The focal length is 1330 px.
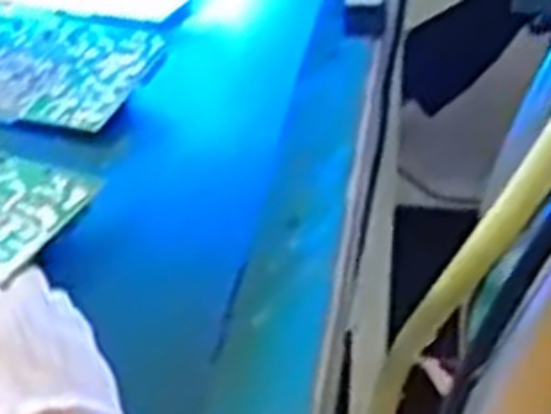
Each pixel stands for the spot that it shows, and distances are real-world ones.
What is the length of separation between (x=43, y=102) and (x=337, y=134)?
0.17 metres

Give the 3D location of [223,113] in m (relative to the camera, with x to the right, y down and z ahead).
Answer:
(-0.029, -0.052, 0.746)

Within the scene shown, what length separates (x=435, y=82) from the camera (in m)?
1.53

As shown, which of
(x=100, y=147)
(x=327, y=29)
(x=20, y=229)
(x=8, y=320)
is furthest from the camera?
(x=327, y=29)

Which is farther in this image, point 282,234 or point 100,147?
point 100,147

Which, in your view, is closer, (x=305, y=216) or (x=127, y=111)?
(x=305, y=216)

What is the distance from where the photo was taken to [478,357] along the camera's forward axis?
34.3 cm

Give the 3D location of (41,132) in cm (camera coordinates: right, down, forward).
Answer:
(-12.9, -4.1, 73.0)

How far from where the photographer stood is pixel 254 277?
1.912ft

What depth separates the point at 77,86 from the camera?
755 millimetres

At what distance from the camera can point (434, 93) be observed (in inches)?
60.89

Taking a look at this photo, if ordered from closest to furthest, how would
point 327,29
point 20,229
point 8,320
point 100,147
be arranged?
1. point 8,320
2. point 20,229
3. point 100,147
4. point 327,29

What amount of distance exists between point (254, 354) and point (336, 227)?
0.10m

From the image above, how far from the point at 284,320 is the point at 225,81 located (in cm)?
24.3

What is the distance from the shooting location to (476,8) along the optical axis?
141.2cm

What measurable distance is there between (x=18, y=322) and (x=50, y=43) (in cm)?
32.7

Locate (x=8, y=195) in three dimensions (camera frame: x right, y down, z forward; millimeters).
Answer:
(-125, -5, 618)

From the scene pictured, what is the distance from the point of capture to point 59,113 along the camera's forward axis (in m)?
0.73

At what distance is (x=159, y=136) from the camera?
0.73 metres

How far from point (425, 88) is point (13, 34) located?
0.82 m

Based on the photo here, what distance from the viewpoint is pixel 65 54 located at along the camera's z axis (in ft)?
2.56

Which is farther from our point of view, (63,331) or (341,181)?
(341,181)

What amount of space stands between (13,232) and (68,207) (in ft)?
0.09
